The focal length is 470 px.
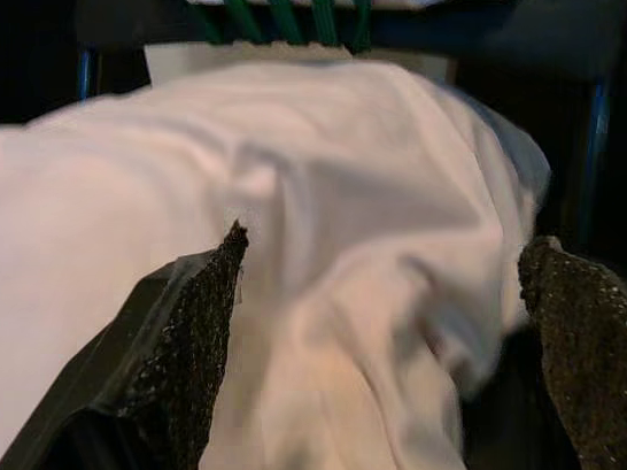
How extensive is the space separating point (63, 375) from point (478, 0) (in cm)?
34.7

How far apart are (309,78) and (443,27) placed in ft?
0.366

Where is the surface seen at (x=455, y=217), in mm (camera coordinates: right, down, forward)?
(76, -9, 247)

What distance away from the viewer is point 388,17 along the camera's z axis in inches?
13.48

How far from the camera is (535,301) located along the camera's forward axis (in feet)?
0.329

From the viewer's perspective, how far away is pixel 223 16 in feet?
1.274

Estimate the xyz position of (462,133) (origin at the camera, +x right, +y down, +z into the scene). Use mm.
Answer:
(99, -68, 306)

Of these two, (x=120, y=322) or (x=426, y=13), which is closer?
(x=120, y=322)

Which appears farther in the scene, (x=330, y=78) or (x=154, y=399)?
(x=330, y=78)

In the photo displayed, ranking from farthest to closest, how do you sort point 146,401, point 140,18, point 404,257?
point 140,18 → point 404,257 → point 146,401

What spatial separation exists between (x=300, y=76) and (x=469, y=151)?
12.4cm

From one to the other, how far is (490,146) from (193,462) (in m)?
0.312

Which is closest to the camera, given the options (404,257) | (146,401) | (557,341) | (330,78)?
(146,401)

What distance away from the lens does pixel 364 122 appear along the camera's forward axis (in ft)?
0.854

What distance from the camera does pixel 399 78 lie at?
1.012ft

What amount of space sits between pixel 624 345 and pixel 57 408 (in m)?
0.081

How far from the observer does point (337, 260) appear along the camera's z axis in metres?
0.194

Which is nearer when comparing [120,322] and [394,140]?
[120,322]

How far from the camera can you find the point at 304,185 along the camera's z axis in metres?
0.198

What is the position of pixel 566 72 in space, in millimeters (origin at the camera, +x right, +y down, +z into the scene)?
(175, -112, 311)

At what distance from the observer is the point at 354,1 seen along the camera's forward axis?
1.097 ft

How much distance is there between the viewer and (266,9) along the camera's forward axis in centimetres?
36.7

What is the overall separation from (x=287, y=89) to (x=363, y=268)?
0.488 ft
